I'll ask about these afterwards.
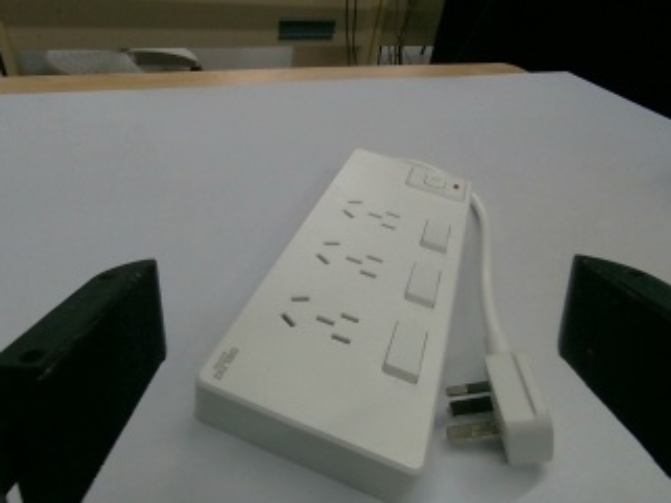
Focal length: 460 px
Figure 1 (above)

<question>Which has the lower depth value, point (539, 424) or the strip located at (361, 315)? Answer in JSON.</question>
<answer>{"value": "point (539, 424)"}</answer>
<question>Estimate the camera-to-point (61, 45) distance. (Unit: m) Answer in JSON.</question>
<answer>{"value_m": 1.242}</answer>
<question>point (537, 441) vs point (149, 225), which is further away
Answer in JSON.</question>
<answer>{"value": "point (149, 225)"}</answer>
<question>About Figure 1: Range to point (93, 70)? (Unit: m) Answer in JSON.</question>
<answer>{"value_m": 1.665}</answer>
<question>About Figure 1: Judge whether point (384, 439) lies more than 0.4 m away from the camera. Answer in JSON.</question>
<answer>{"value": false}</answer>
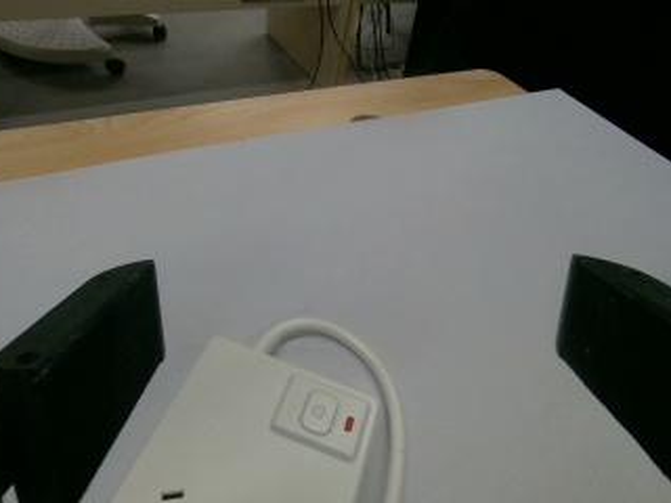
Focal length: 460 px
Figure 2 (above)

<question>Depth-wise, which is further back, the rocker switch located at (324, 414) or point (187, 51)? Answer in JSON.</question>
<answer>{"value": "point (187, 51)"}</answer>
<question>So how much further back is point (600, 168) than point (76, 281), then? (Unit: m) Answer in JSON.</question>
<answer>{"value_m": 0.181}</answer>
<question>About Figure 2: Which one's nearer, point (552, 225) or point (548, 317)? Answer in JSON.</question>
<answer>{"value": "point (548, 317)"}</answer>
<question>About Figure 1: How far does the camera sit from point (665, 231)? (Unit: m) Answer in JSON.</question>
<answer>{"value_m": 0.354}</answer>
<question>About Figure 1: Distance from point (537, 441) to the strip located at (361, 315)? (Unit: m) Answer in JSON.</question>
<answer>{"value_m": 0.081}</answer>
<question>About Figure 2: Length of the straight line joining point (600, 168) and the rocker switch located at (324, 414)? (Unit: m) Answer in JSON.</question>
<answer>{"value_m": 0.374}</answer>
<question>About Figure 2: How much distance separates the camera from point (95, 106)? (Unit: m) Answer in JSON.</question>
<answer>{"value_m": 1.445}</answer>
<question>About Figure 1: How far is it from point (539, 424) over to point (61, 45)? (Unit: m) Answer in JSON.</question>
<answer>{"value_m": 1.516}</answer>
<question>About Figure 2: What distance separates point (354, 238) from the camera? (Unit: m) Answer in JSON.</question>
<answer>{"value_m": 0.313}</answer>
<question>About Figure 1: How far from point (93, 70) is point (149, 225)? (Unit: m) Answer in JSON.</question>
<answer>{"value_m": 1.754}</answer>
